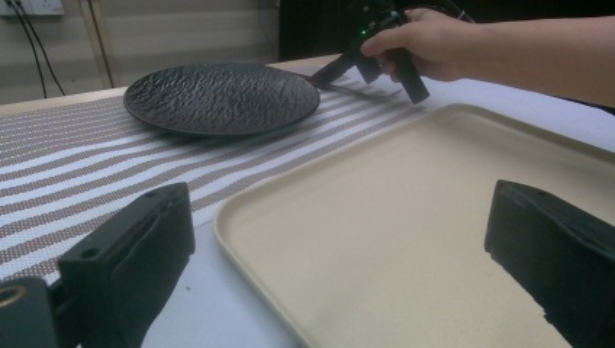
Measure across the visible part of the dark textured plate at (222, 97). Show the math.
True span ≈ 20.5 cm
Opposite edges: (124, 98), (319, 98)
Span in the image = 319 - 124 = 195 px
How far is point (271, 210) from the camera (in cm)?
22.7
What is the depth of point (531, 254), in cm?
7.5
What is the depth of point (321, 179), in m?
0.264
